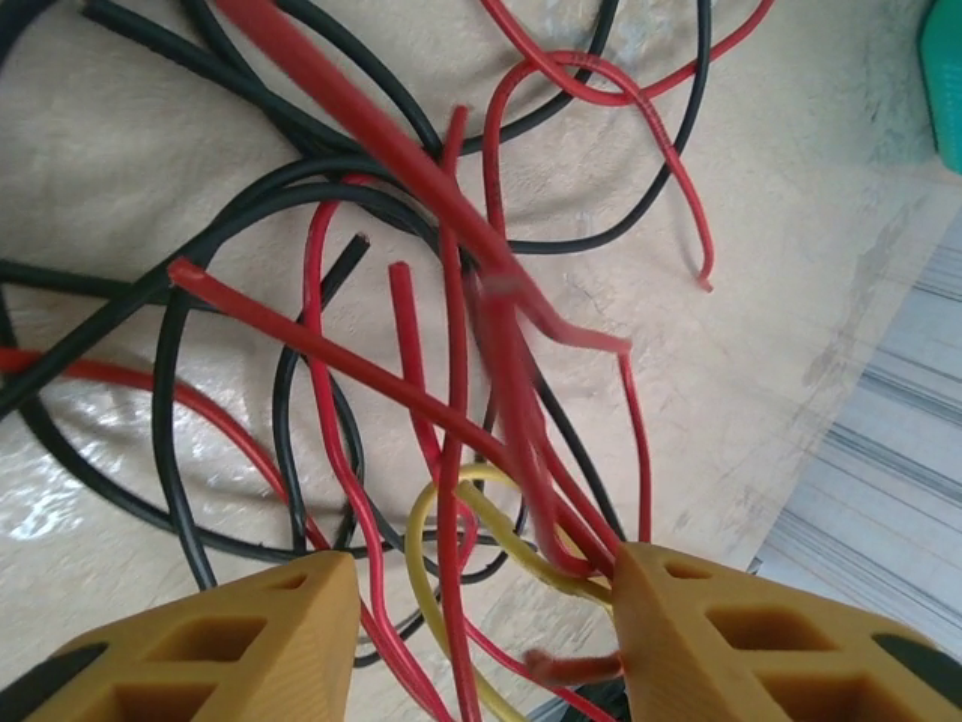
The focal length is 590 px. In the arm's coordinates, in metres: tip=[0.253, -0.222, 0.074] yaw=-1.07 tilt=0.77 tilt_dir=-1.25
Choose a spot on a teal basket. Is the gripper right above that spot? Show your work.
Teal basket: pixel (940, 45)
Going straight down, the gripper lands at: (317, 424)
Gap right in the image ≈ 0.331 m
Gap up in the image ≈ 0.053 m
Image right, in the arm's axes = (cos(yaw), sin(yaw)) = (cos(-1.07), sin(-1.07)) = (0.480, -0.877)
Image up, in the arm's axes = (-sin(yaw), cos(yaw)) = (0.877, 0.480)
Move = gap right · image right + gap up · image up = 0.331 · (0.480, -0.877) + 0.053 · (0.877, 0.480) = (0.205, -0.265) m
Target = tip + move = (0.253, -0.222) + (0.205, -0.265) = (0.458, -0.487) m
Distance to move = √(0.205² + (-0.265)²) = 0.335 m
Lined up (within 0.02 m)? 0.335 ≥ 0.02, so no
